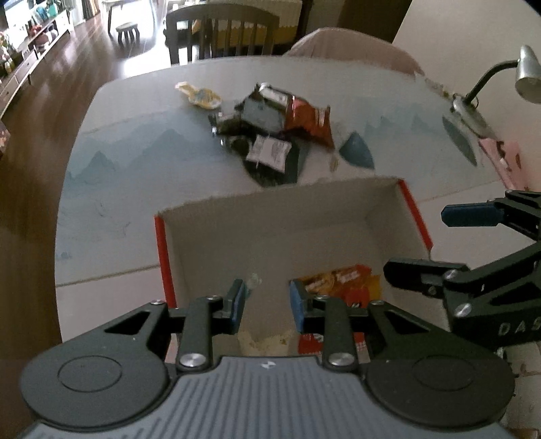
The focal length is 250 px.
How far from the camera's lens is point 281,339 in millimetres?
280

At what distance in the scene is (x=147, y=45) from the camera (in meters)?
1.878

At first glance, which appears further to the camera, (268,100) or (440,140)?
(440,140)

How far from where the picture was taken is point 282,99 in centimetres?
44.1

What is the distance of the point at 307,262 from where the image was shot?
0.327 meters

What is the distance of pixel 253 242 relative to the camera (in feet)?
1.060

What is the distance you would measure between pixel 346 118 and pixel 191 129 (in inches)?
12.15

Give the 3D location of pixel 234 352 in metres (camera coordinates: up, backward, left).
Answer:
(-0.144, -0.262, 0.038)

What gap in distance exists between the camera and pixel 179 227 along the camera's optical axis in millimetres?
245

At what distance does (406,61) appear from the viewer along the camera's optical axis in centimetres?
69.1

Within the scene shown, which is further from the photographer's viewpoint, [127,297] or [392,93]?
[392,93]

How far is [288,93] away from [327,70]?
21.5 cm

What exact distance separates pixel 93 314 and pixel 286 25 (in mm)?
2165

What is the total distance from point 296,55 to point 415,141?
1.830ft

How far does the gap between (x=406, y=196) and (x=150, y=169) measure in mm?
362

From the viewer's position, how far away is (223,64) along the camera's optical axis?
1.656 feet

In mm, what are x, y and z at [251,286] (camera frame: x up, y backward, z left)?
(-73, -302, 20)

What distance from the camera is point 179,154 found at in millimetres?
376

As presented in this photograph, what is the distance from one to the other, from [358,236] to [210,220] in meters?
0.216

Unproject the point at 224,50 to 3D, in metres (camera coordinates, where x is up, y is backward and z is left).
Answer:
(1.383, -1.625, 0.345)

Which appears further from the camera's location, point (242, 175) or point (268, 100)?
point (268, 100)

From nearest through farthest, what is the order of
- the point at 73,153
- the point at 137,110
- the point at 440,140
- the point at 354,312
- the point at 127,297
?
the point at 354,312, the point at 127,297, the point at 73,153, the point at 137,110, the point at 440,140

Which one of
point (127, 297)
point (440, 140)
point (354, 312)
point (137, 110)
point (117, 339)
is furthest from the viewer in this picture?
point (440, 140)
